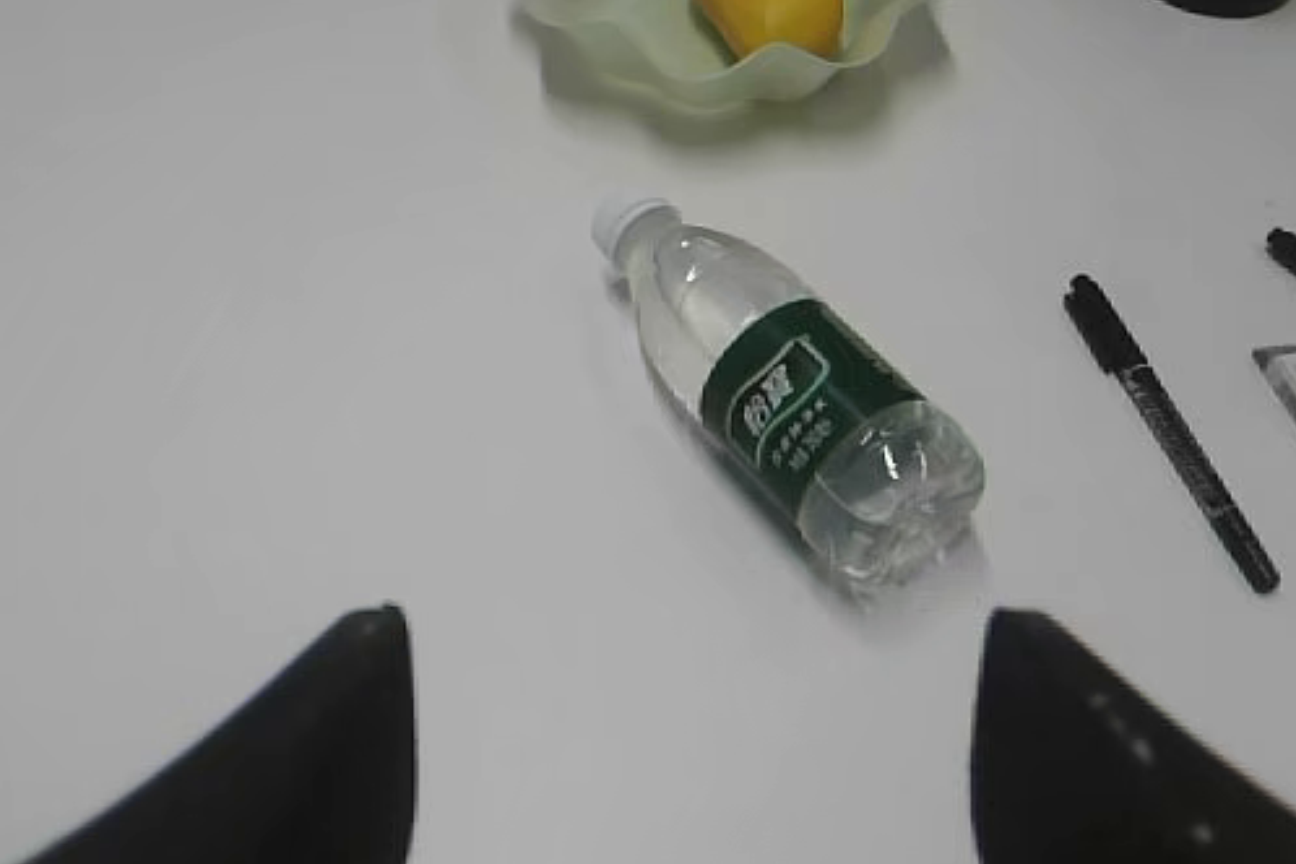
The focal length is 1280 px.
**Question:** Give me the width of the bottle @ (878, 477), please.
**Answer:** Close to 56 millimeters.

